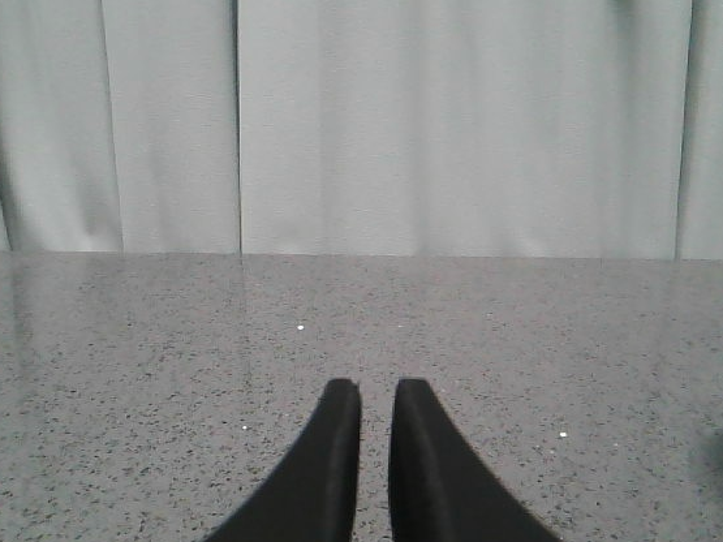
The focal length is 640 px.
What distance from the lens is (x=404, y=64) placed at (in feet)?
1.966

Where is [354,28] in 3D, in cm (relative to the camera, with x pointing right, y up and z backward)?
(-0.6, 22.3, -58.2)

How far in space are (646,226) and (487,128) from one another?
0.186 metres

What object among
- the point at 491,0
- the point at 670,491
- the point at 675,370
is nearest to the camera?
the point at 670,491

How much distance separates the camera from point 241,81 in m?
0.597

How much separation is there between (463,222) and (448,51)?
0.167 metres

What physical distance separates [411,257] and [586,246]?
17.6 cm

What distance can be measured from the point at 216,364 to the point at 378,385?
0.106 metres

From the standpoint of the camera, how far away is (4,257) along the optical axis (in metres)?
0.646

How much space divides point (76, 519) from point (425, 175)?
447mm

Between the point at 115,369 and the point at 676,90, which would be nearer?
the point at 115,369

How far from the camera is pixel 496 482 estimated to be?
83mm

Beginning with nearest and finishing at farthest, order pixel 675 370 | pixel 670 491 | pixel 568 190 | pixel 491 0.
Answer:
pixel 670 491 → pixel 675 370 → pixel 491 0 → pixel 568 190

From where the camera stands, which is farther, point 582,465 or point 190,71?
point 190,71

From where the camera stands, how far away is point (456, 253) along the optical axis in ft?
2.143

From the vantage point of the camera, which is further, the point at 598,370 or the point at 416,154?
the point at 416,154

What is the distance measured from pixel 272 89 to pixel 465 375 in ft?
1.119

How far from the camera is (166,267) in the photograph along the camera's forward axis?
2.004 feet

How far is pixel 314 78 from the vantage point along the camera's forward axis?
23.28 inches

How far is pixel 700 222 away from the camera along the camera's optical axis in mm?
625

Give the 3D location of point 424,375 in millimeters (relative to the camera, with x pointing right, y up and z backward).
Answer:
(38, -64, -396)

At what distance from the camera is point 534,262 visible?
24.47 inches

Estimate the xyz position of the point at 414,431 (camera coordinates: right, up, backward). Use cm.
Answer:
(0.8, -2.3, -9.3)
